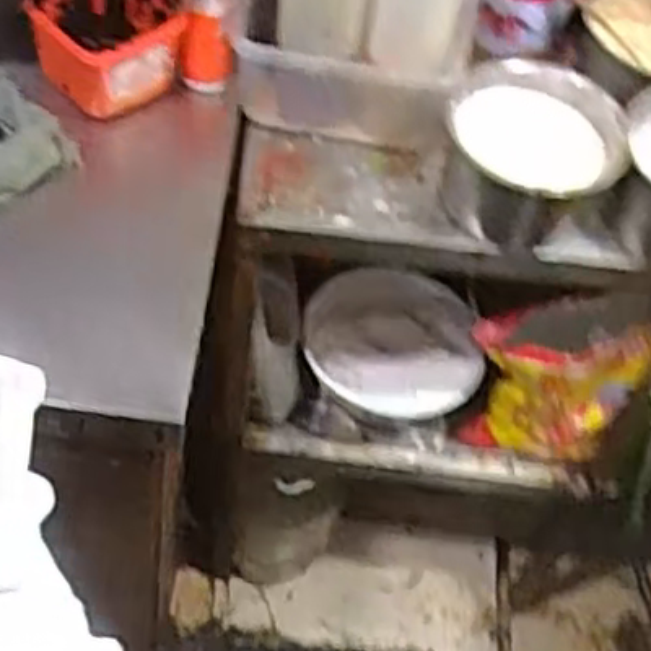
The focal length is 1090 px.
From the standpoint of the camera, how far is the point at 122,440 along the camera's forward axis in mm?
857

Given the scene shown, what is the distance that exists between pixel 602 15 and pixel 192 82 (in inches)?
16.05

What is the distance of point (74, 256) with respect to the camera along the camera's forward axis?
937 mm

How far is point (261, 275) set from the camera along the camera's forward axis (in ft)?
3.79

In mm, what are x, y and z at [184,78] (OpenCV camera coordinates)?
(-135, -236, 1047)

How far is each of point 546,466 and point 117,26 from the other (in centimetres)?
69.3

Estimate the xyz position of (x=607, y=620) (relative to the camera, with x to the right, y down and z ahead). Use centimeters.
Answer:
(41.0, 43.0, 161.4)

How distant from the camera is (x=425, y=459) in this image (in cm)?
130.3

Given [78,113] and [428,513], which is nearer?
[78,113]

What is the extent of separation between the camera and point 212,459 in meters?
1.36

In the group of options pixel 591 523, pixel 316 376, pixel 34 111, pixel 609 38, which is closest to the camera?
pixel 34 111

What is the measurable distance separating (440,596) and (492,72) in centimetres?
89.5

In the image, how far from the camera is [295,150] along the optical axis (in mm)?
1042

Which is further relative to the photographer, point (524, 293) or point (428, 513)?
point (428, 513)

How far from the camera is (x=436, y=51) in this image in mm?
954

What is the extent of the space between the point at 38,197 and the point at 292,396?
0.45m

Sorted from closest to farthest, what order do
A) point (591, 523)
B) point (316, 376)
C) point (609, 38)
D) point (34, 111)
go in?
point (34, 111), point (609, 38), point (316, 376), point (591, 523)

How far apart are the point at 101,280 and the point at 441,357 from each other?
1.642 ft

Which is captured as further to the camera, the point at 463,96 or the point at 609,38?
the point at 609,38

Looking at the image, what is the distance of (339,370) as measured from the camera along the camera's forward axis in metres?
1.30

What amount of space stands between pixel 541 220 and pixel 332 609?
0.84 meters

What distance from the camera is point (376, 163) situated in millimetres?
1054

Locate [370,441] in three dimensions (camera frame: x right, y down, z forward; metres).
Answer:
(0.054, 0.141, 1.327)
